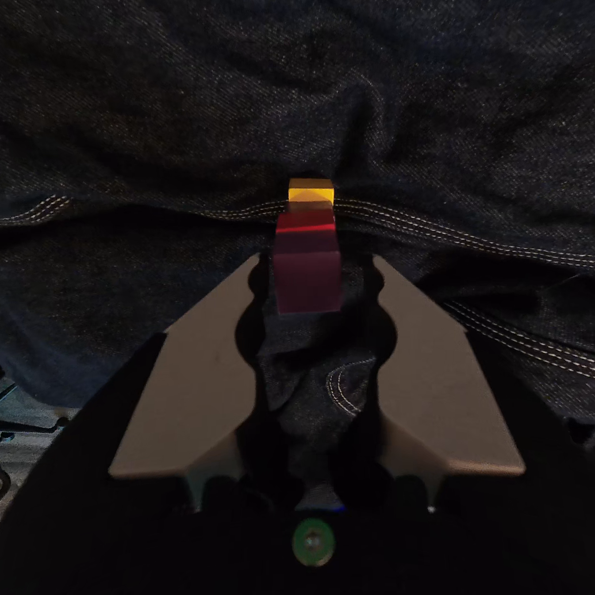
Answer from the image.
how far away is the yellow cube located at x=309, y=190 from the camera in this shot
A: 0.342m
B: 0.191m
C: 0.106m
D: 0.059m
B
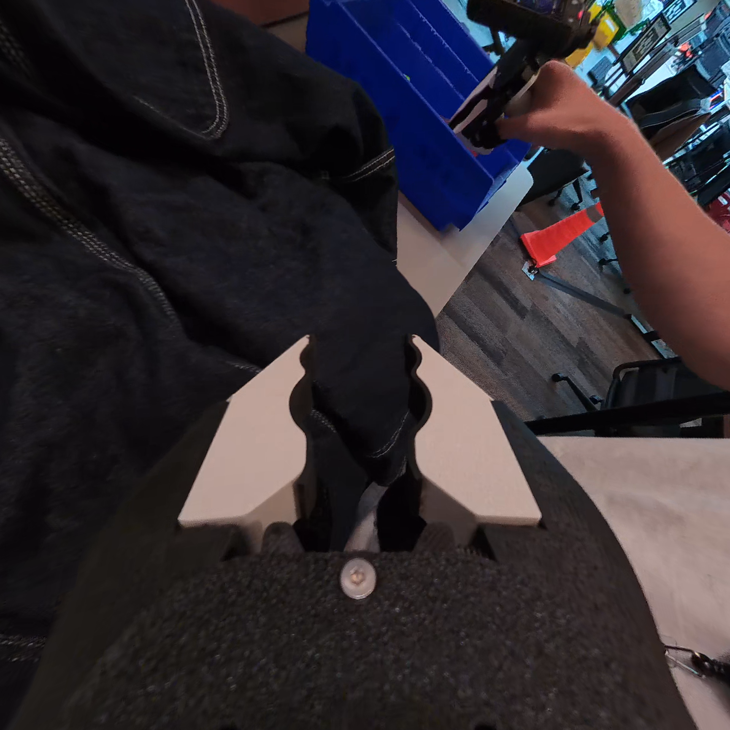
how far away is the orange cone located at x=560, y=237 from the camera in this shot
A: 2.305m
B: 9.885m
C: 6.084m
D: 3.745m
A
